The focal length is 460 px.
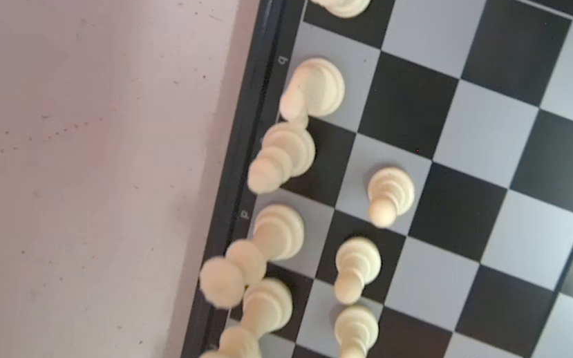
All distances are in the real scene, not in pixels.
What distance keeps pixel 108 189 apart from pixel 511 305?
0.168 m

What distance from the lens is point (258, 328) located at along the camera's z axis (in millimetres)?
169

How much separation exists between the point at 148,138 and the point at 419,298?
12.3cm

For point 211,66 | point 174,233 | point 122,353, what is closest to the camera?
point 211,66

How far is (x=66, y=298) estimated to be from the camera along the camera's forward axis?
0.801 ft

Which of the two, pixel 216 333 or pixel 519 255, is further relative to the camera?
pixel 216 333

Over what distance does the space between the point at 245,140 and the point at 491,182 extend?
8.5 cm

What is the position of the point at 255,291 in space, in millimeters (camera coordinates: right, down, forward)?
(-9, 37, 177)

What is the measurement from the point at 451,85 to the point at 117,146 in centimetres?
13.9

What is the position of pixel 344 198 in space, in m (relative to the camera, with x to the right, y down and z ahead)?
(0.022, 0.006, 0.164)

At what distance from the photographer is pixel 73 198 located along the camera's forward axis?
0.226 m

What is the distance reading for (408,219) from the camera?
0.520ft

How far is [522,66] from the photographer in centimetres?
13.1

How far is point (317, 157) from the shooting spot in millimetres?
163

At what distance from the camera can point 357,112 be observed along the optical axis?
153mm

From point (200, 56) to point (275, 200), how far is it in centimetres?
6.1

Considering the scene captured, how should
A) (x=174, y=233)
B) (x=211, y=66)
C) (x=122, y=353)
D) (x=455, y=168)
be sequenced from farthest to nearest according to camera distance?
1. (x=122, y=353)
2. (x=174, y=233)
3. (x=211, y=66)
4. (x=455, y=168)

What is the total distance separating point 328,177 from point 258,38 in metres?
0.050

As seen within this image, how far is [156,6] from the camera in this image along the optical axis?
188 millimetres

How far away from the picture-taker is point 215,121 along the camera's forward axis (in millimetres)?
194

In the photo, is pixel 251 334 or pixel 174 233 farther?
pixel 174 233

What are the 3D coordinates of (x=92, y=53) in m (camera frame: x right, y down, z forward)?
(-0.072, -0.047, 0.203)

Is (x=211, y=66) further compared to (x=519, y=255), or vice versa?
(x=211, y=66)
